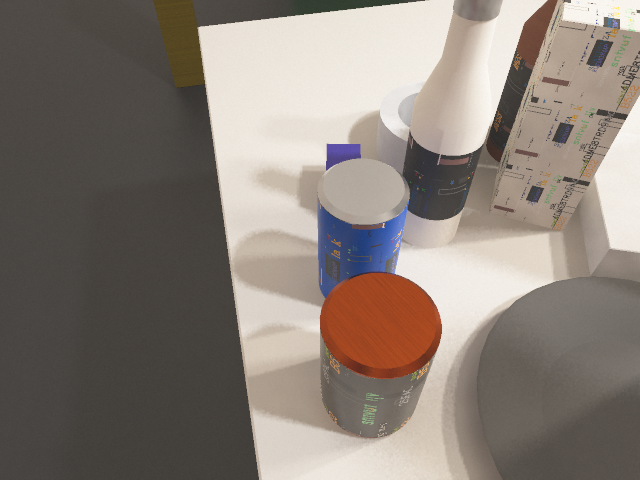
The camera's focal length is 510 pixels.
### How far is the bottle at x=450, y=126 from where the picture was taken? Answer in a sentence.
The depth is 14.5 inches.

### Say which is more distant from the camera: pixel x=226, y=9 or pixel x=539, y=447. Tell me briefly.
Probably pixel x=226, y=9.

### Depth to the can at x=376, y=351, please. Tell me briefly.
Somewhere near 11.4 inches.

